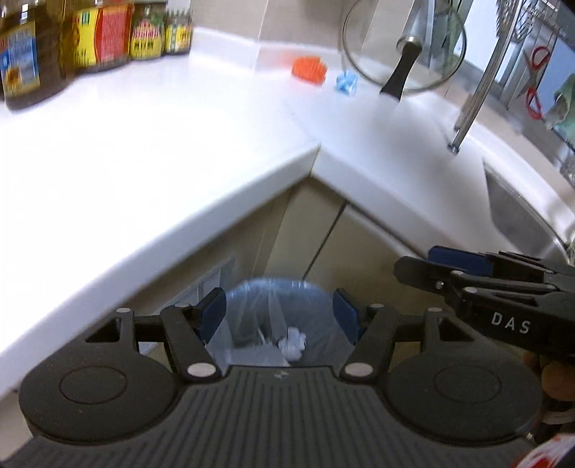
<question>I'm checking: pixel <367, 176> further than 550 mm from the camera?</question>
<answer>No.</answer>
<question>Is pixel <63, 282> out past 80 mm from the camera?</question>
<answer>Yes.</answer>
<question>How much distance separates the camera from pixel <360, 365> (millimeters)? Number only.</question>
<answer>62</answer>
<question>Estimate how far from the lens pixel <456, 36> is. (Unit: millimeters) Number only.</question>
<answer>497</answer>
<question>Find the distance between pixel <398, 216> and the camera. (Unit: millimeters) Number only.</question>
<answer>255</answer>
